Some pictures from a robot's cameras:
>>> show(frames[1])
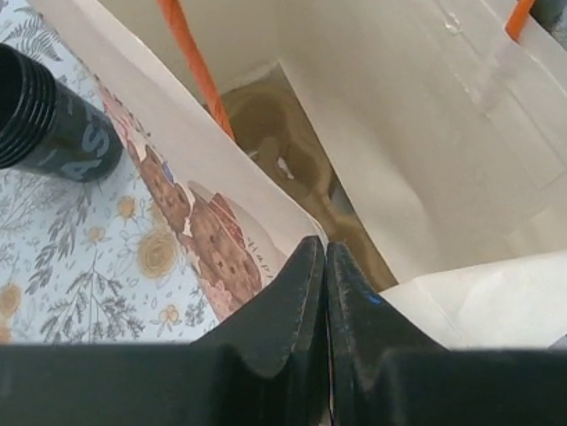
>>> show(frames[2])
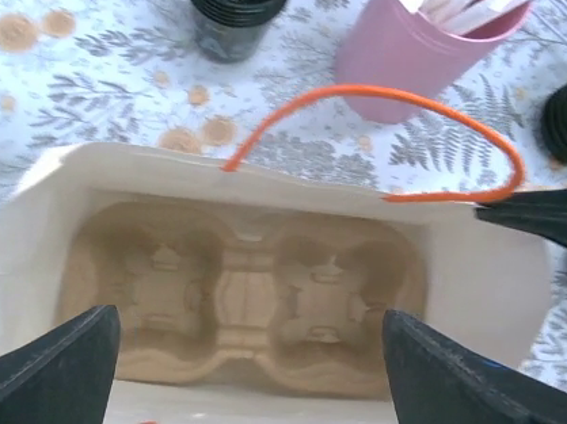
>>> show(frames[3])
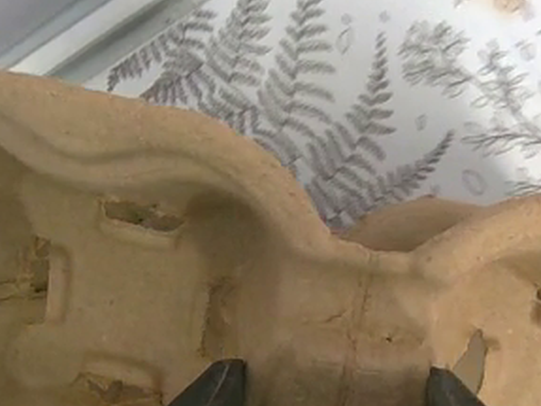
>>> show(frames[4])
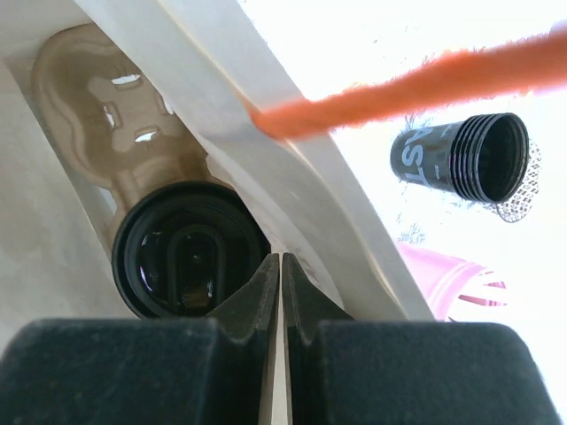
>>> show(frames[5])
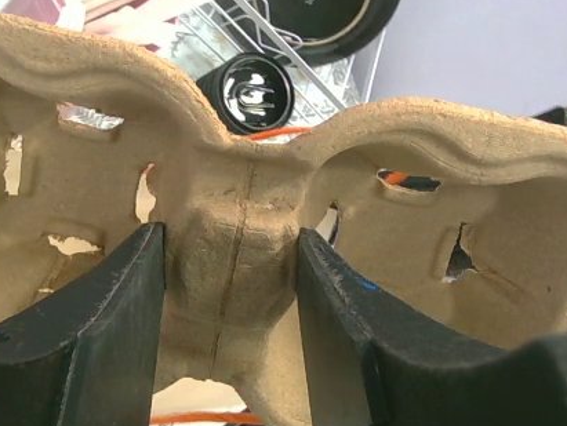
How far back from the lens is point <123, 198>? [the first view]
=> about 487 mm
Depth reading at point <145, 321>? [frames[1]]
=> about 449 mm
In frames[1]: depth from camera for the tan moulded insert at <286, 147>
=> about 372 mm
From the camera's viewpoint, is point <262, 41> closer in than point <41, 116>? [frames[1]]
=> yes
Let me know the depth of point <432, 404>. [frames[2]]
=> about 106 mm
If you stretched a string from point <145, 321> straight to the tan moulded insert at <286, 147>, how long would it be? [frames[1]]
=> about 189 mm
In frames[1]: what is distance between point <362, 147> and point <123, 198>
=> about 250 mm
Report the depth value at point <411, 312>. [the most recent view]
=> about 91 mm
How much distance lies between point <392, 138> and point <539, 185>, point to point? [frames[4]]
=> about 318 mm
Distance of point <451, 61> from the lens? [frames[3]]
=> about 272 mm
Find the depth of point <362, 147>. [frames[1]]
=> about 323 mm
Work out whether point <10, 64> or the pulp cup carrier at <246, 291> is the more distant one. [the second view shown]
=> point <10, 64>
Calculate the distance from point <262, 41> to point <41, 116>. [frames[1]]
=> about 175 mm
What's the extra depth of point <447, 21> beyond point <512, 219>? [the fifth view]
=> about 613 mm
